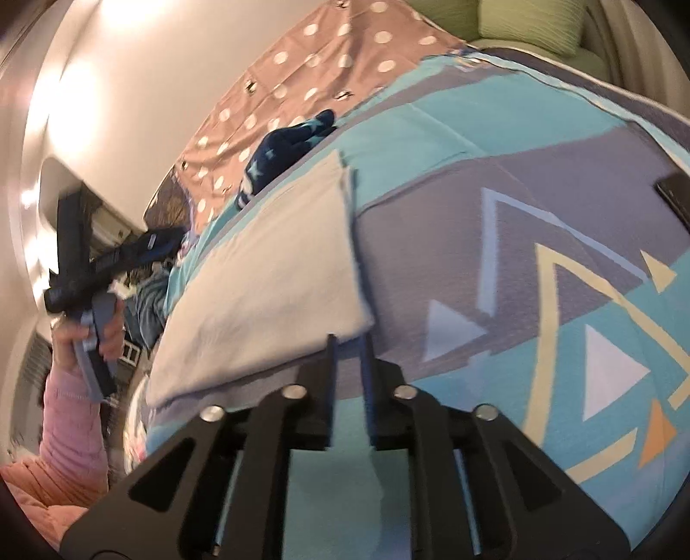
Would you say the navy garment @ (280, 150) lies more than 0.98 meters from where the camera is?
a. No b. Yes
a.
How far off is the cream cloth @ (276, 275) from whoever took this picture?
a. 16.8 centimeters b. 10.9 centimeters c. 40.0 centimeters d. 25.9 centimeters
d.
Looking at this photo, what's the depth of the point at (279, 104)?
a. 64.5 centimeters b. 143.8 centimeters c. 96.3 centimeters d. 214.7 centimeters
c.
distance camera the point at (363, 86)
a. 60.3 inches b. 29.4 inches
b.
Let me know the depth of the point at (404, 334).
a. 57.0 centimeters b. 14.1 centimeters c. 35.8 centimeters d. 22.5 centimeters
b.
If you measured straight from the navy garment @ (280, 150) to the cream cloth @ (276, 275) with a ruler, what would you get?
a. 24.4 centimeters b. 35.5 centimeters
b.
